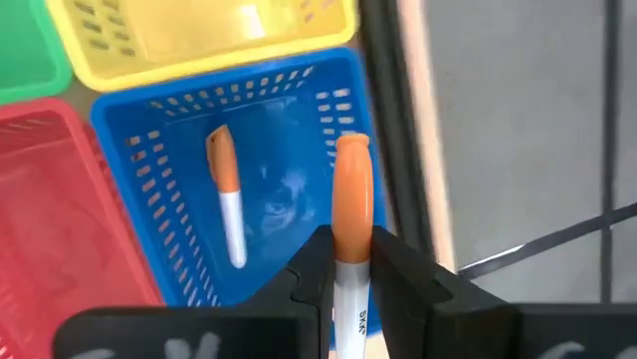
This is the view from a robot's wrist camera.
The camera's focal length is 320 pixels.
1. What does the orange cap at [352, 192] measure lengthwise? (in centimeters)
3.7
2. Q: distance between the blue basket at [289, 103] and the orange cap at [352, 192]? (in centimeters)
11.9
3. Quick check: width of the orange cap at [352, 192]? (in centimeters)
1.1
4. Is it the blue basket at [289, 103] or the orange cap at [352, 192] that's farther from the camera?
blue basket
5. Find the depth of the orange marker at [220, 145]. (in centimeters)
18.1
